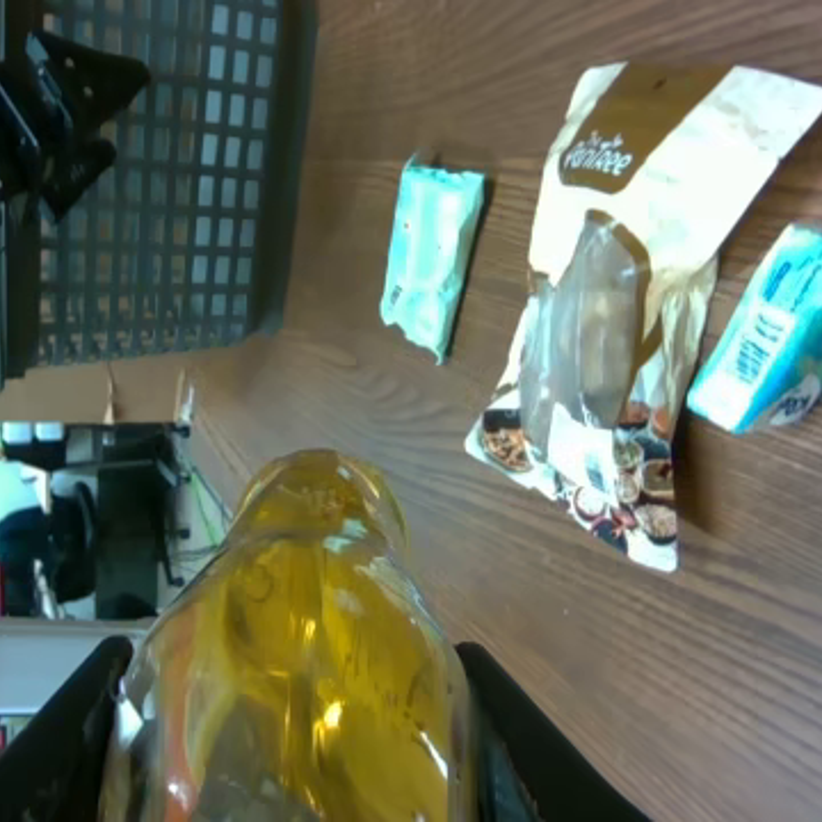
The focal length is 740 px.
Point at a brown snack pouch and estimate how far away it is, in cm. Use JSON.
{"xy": [677, 138], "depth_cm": 29.5}
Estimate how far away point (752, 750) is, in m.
0.32
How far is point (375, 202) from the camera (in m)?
0.60
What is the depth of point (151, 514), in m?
4.33
